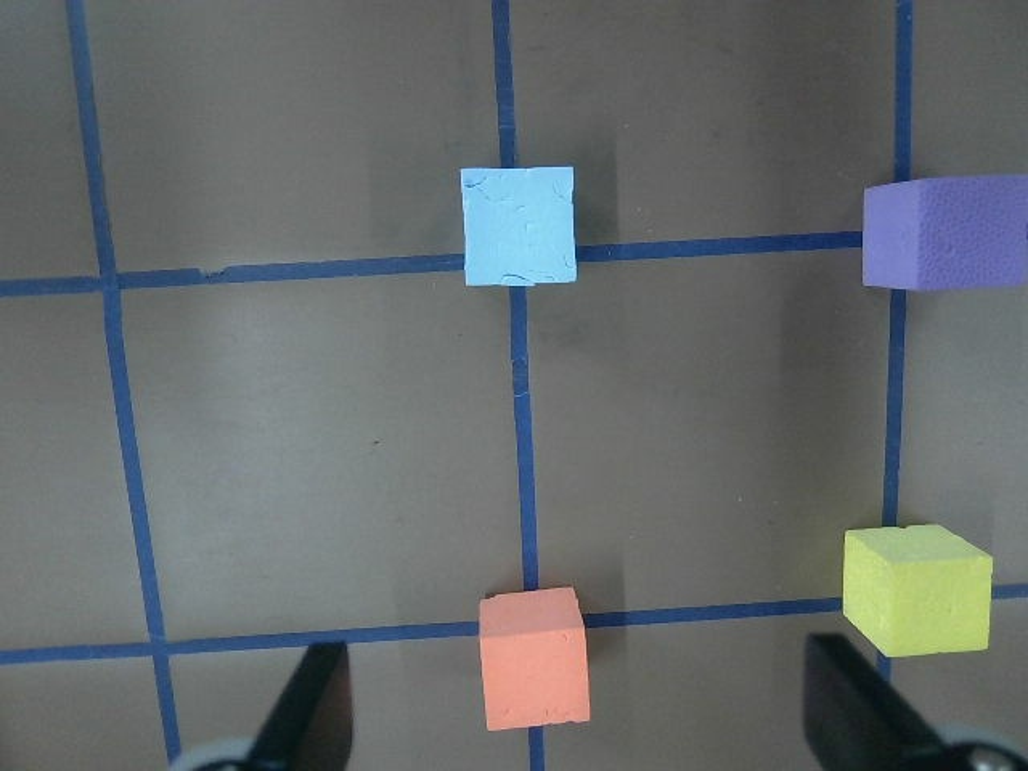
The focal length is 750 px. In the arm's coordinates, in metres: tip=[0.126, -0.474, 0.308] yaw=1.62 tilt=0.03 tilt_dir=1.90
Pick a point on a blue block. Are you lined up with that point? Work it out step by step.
Blue block: at (519, 216)
Where the gripper would land: (522, 427)
Gap right in the image ≈ -0.001 m
Gap up in the image ≈ 0.122 m
Image right, in the arm's axes = (cos(yaw), sin(yaw)) = (cos(1.62), sin(1.62)) = (-0.049, 0.999)
Image up, in the arm's axes = (-sin(yaw), cos(yaw)) = (-0.999, -0.049)
Move = gap right × image right + gap up × image up = -0.001 × (-0.049, 0.999) + 0.122 × (-0.999, -0.049) = (-0.122, -0.007) m
Goal = tip + move = (0.126, -0.474) + (-0.122, -0.007) = (0.004, -0.481) m
Distance to move = √((-0.122)² + (-0.007)²) = 0.122 m
Lined up (within 0.02 m)? 0.122 ≥ 0.02, so no
